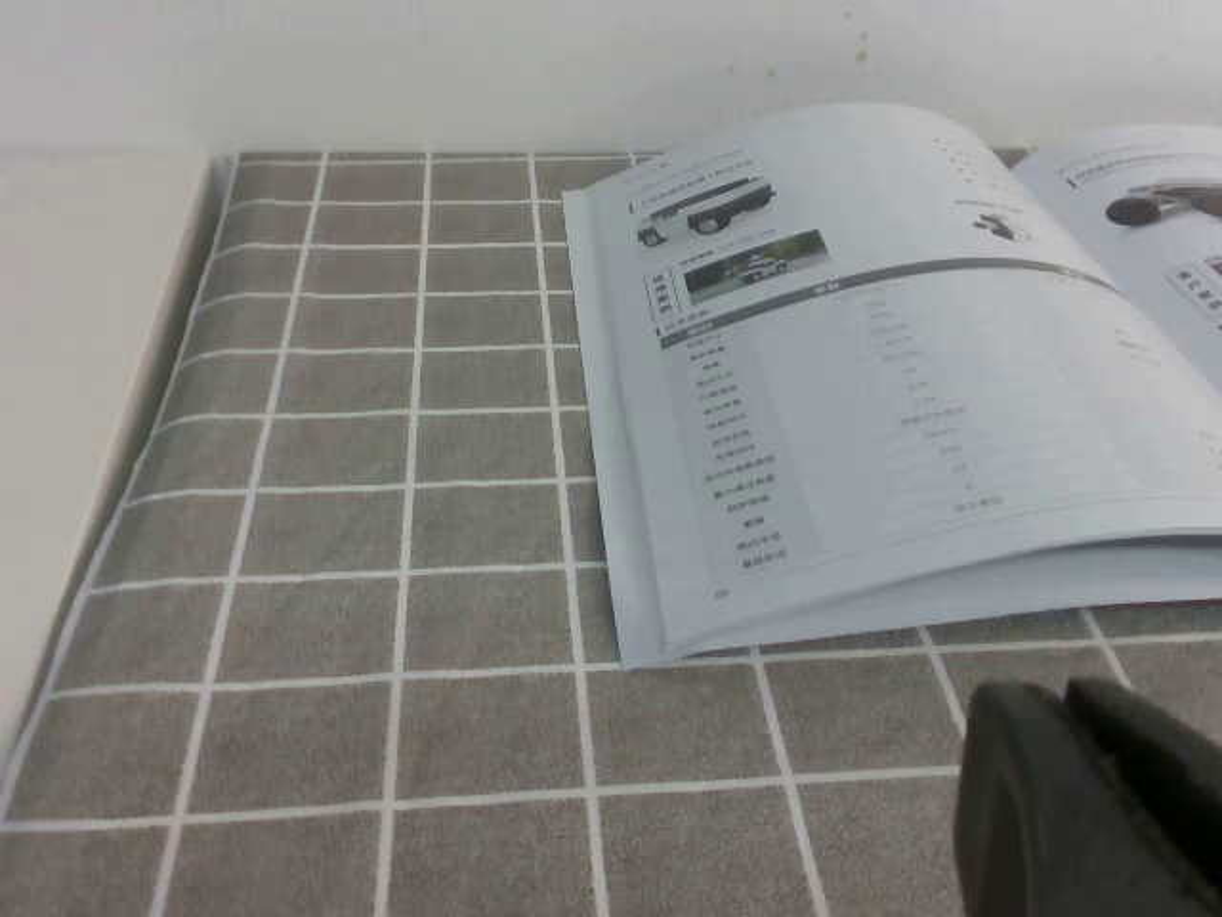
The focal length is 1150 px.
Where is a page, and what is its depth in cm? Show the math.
Position in the image: (888, 383)
Edges: (622, 406), (1122, 296)
Apparent size = √((1122 - 622)² + (406 - 296)²) = 512 px
Actual size ≈ 18.3 cm
Distance from the camera = focal length × actual size / apparent size = 1150 × 18.3 / 512 = 41.1 cm
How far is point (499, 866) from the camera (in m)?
0.275
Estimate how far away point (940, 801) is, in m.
0.288
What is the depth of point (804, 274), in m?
0.437
